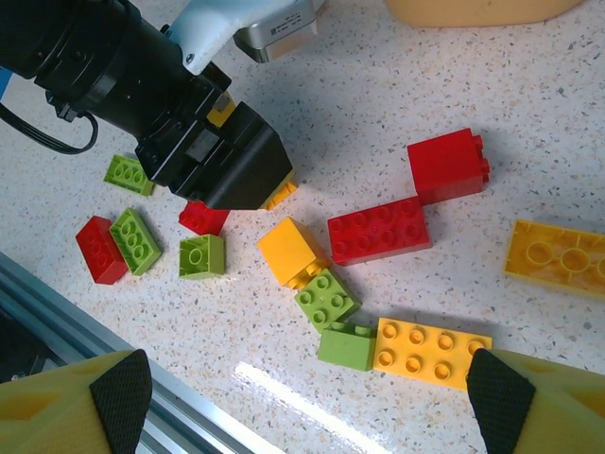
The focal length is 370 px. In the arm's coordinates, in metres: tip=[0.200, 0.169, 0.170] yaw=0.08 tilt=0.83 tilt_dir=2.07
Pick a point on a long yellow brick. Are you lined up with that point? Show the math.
Long yellow brick: pixel (430, 350)
Spot straight below the gripper: (408, 350)
Gap right in the image ~ 0.012 m
Gap up in the image ~ 0.000 m
Image right, in the arm's axes = (cos(yaw), sin(yaw)) = (cos(0.08), sin(0.08)) = (0.997, 0.080)
Image up, in the arm's axes = (-sin(yaw), cos(yaw)) = (-0.080, 0.997)
Move = gap right * image right + gap up * image up = 0.012 * (0.997, 0.080) + 0.000 * (-0.080, 0.997) = (0.012, 0.001) m
Target = tip + move = (0.200, 0.169) + (0.012, 0.001) = (0.212, 0.170) m
Length of the move = sqrt(0.012**2 + 0.001**2) = 0.012 m
Lined up (within 0.02 m)? 0.012 < 0.02, so yes
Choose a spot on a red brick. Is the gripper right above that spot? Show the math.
Red brick: pixel (375, 230)
Spot straight below the gripper: (408, 350)
Gap right in the image ~ -0.015 m
Gap up in the image ~ 0.074 m
Image right, in the arm's axes = (cos(yaw), sin(yaw)) = (cos(0.08), sin(0.08)) = (0.997, 0.080)
Image up, in the arm's axes = (-sin(yaw), cos(yaw)) = (-0.080, 0.997)
Move = gap right * image right + gap up * image up = -0.015 * (0.997, 0.080) + 0.074 * (-0.080, 0.997) = (-0.021, 0.073) m
Target = tip + move = (0.200, 0.169) + (-0.021, 0.073) = (0.179, 0.242) m
Length of the move = sqrt((-0.021)**2 + 0.073**2) = 0.076 m
Lined up (within 0.02 m)? 0.076 >= 0.02, so no
